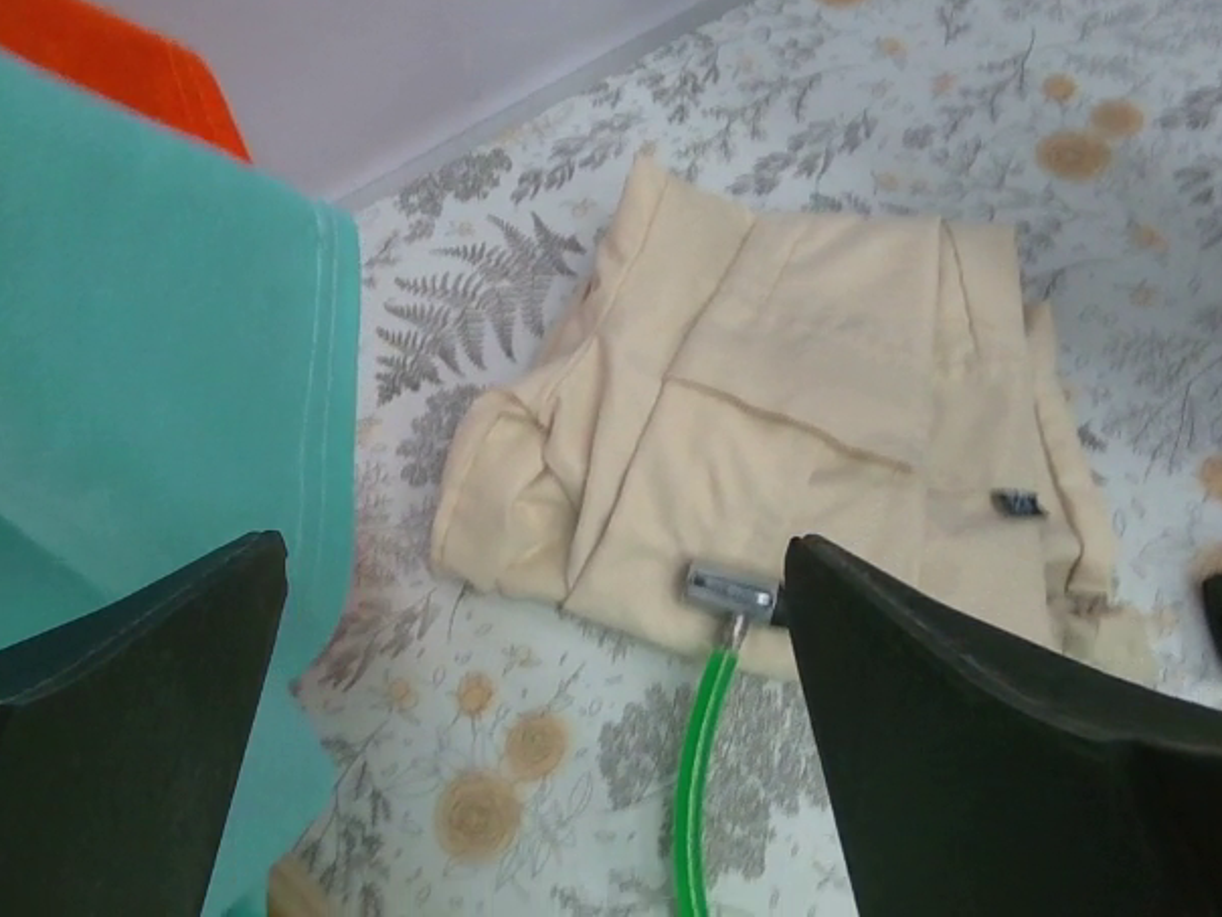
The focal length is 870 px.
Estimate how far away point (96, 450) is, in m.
0.146
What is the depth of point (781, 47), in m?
0.585
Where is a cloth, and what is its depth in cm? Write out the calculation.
Pixel: (792, 385)
Edge pixels: (526, 376), (1096, 489)
Size in pixels = √((1096 - 526)² + (489 - 376)²) = 581 px
Physical size ≈ 27.0 cm
Depth = focal length × physical size / size in pixels = 870 × 27.0 / 581 = 40.4 cm
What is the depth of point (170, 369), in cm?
15.8
